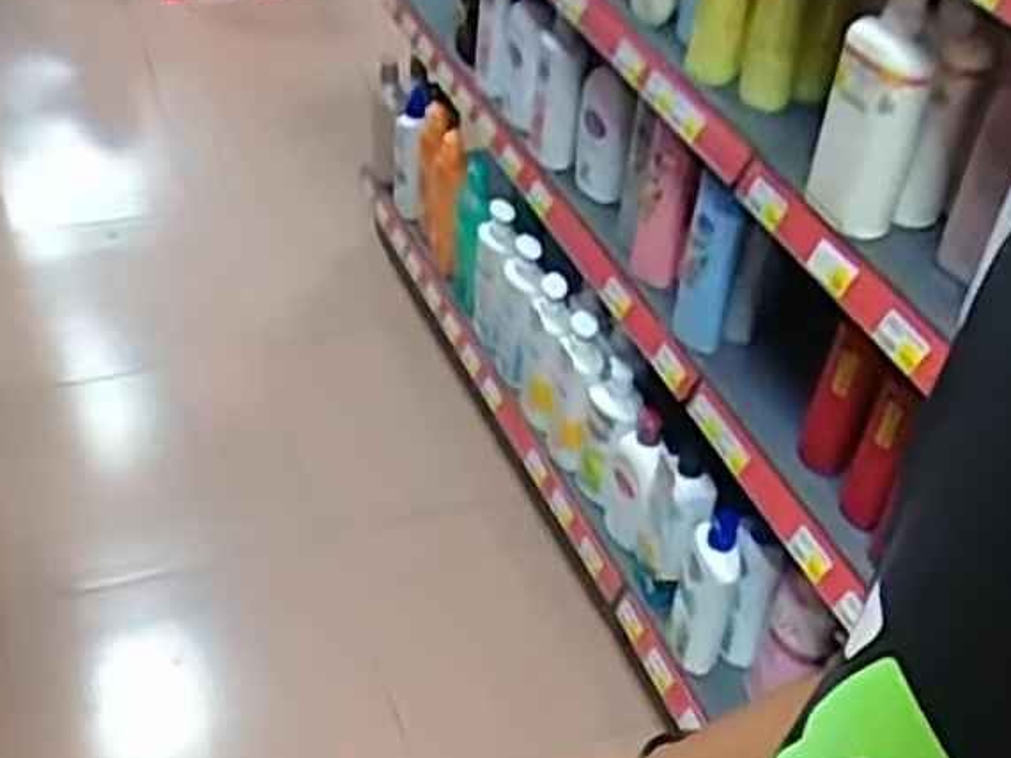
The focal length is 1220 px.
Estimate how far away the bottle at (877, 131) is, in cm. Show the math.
Edges: (910, 0), (843, 237)
Actual size: about 22.8 cm
Size in the image = sqrt((910 - 843)^2 + (237 - 0)^2) = 246 px
Depth = focal length * actual size / size in the image = 1220 * 22.8 / 246 = 113.1 cm
